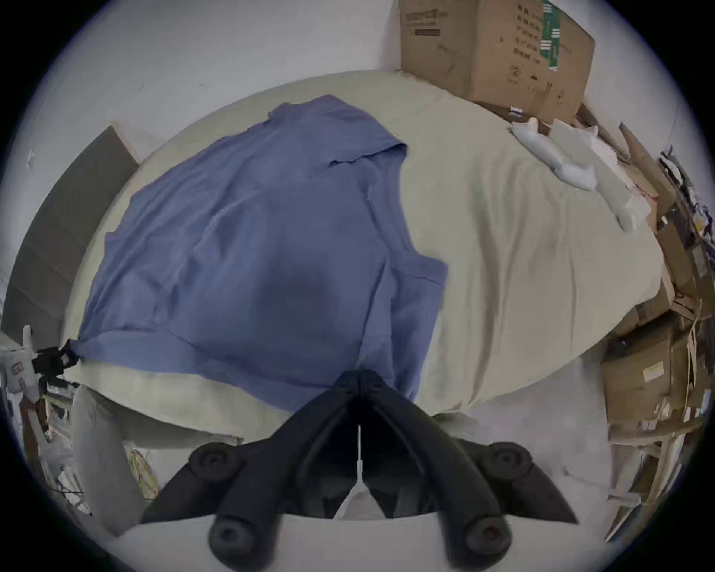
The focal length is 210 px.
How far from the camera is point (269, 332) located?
0.521 ft

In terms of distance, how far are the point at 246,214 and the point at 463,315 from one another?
8.94 inches

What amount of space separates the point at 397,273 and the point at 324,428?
123 millimetres

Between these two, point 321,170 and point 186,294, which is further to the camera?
point 321,170

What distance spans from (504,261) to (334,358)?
0.540 feet

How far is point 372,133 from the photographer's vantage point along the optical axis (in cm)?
26.5

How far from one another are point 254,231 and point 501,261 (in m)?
0.231

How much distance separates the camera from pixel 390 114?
11.93 inches

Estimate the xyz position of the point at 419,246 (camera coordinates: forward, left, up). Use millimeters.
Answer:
(169, -52, 33)

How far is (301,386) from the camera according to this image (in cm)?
14.7

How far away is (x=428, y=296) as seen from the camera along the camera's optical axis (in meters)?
0.151

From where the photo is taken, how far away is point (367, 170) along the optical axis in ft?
0.719

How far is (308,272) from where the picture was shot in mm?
173

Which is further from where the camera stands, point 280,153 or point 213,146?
point 213,146

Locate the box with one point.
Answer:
(494, 51)

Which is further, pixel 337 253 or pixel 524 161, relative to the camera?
pixel 524 161

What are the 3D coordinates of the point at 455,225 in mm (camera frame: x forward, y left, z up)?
(176, -90, 56)

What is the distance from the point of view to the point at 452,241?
6.66 inches
